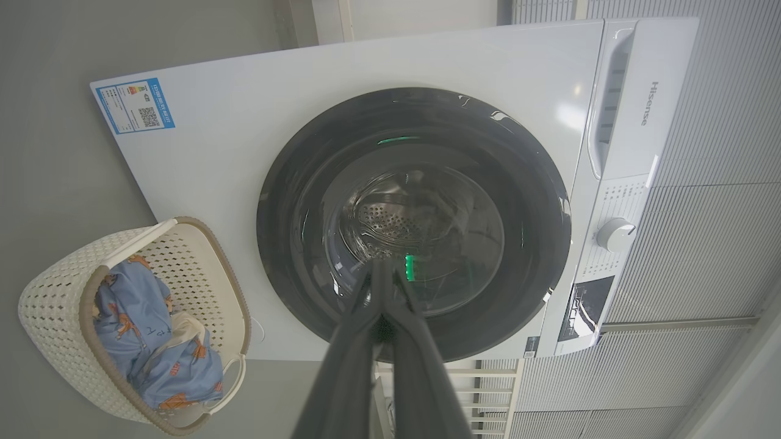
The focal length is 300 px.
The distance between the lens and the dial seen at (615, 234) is 18.4 inches.
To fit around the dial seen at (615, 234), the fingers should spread 2.0 inches.
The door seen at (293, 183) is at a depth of 17.1 inches.
